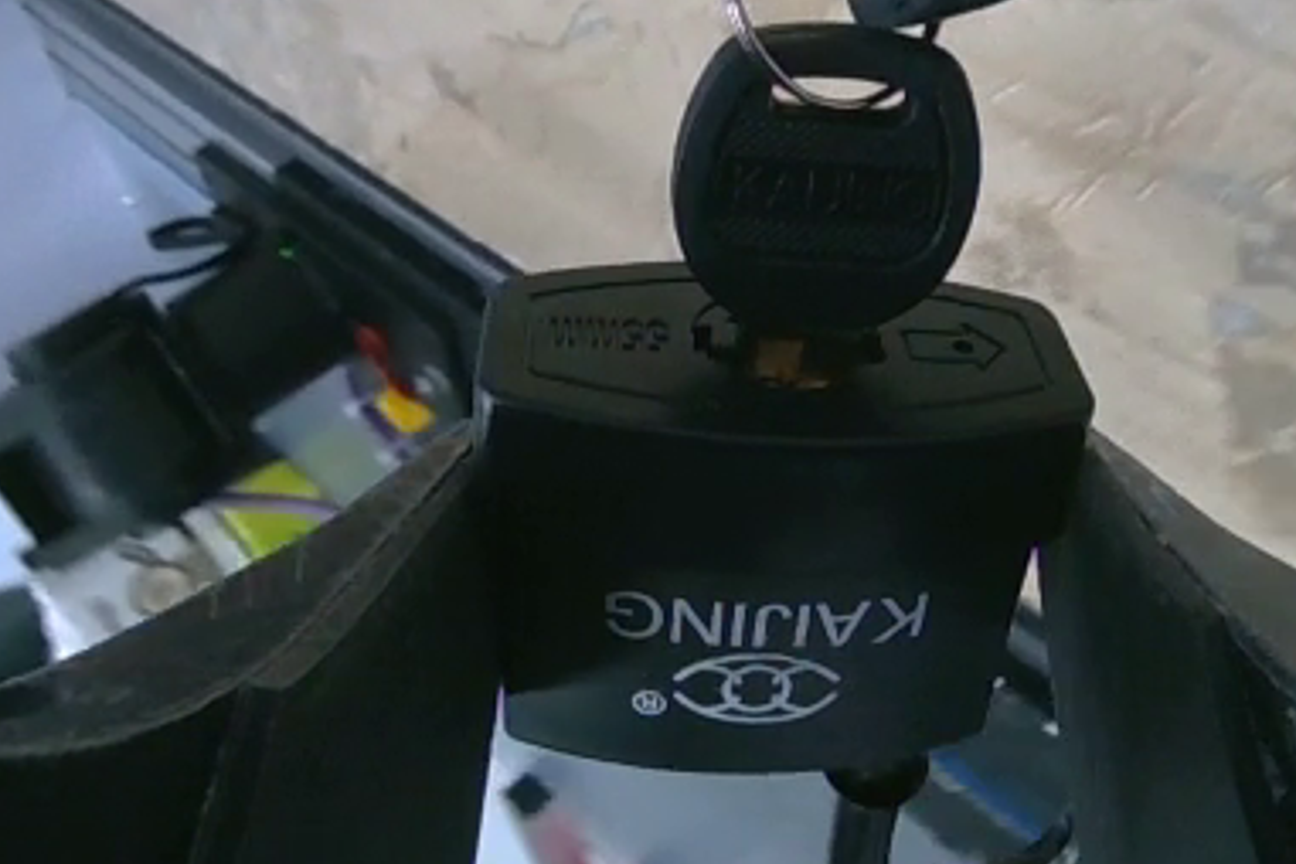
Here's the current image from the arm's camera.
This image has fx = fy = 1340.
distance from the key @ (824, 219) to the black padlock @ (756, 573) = 3.3 cm.
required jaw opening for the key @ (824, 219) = 2.6 cm.
